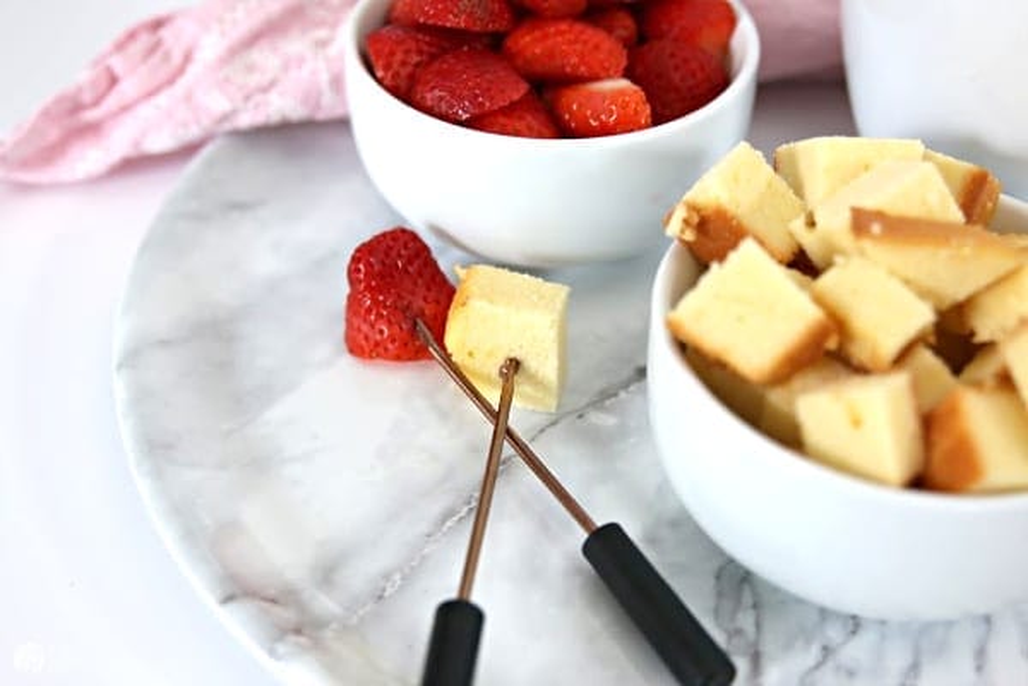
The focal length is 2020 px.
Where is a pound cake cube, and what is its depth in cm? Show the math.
Position in the image: (879, 196)
Edges: (795, 237), (941, 179)
Size in the image = sqrt((941 - 795)^2 + (237 - 179)^2) = 157 px
Real size: about 3.2 cm
Distance from the camera = focal length * real size / size in the image = 2020 * 3.2 / 157 = 41.2 cm
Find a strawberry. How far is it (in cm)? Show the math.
Position in the image: (394, 297)
Edges: (386, 359), (403, 228)
Size in the image = sqrt((403 - 386)^2 + (359 - 228)^2) = 132 px
Real size: about 3.1 cm
Distance from the camera = focal length * real size / size in the image = 2020 * 3.1 / 132 = 47.4 cm
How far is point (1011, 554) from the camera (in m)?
0.379
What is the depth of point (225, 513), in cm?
43.2
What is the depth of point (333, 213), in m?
0.527
